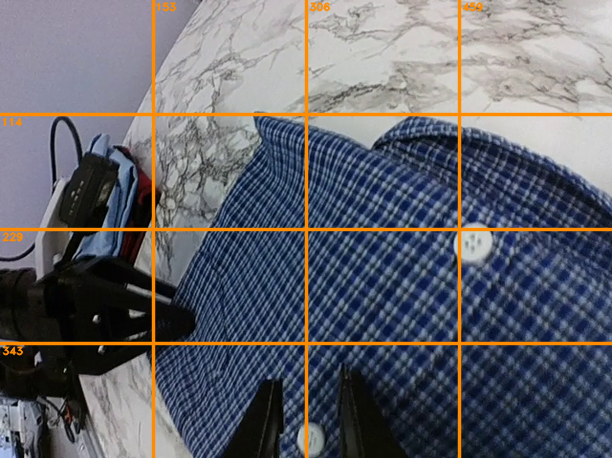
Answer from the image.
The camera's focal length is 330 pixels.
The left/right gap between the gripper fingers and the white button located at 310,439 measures 0.003 m right.
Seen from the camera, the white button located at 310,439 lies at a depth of 0.107 m.
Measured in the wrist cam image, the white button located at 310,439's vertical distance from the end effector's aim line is 0.031 m down.
